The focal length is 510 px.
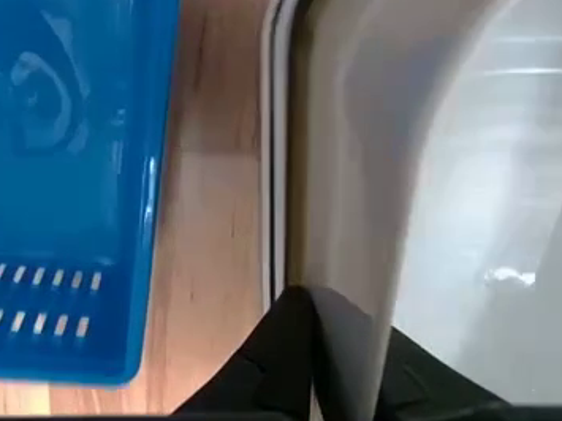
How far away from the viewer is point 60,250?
0.677ft

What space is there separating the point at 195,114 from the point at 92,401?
144 millimetres

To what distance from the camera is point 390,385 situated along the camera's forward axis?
0.065 m

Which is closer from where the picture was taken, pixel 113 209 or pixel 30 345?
pixel 30 345

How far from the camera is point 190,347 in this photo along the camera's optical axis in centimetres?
23.6

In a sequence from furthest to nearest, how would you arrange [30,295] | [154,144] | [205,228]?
[205,228] → [30,295] → [154,144]

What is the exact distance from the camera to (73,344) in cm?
16.9

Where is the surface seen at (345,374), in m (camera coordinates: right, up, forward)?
(0.010, -0.025, 0.078)

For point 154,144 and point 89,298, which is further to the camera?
point 89,298

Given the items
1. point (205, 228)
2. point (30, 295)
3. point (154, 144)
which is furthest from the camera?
point (205, 228)

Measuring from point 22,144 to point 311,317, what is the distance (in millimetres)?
152

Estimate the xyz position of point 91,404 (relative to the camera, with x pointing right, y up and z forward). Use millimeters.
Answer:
(-90, -92, 238)

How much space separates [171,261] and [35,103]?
0.083 meters

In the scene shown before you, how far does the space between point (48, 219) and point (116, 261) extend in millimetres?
32

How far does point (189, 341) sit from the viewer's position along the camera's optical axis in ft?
0.769

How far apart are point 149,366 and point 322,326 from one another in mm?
170

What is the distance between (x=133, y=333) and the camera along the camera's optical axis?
0.162 meters

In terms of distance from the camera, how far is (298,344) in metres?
0.077

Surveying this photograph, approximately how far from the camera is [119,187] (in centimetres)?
20.3

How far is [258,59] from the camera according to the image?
198mm

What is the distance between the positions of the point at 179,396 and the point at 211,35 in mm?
165

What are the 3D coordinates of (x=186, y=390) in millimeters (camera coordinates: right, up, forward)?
(-46, -86, 243)

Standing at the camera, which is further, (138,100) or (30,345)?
(138,100)
